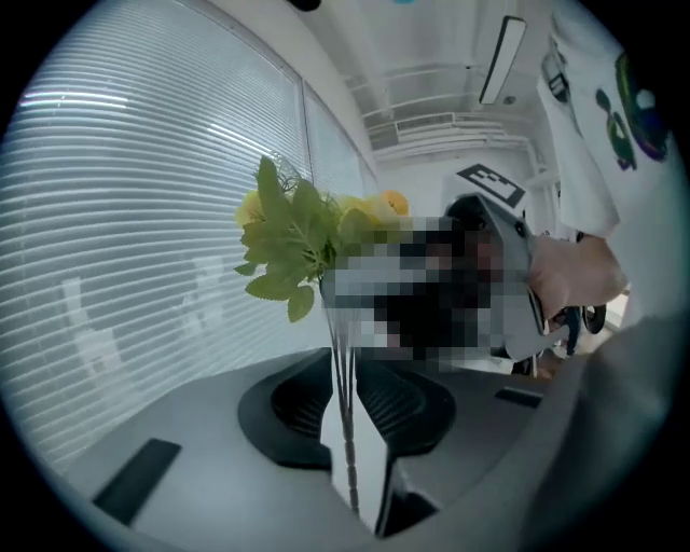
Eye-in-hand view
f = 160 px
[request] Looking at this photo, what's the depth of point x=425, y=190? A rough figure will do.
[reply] approximately 268 cm
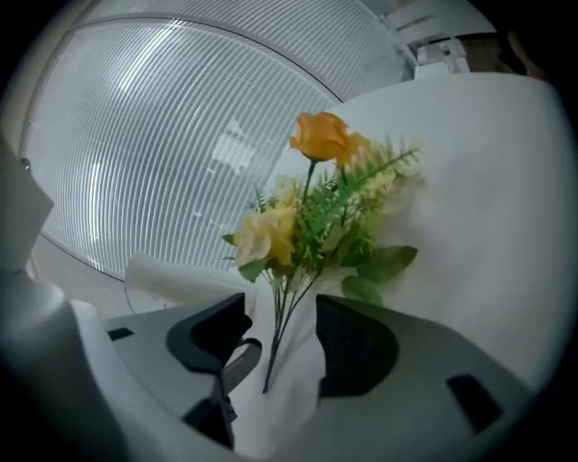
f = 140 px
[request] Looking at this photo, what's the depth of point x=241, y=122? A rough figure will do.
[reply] approximately 36 cm
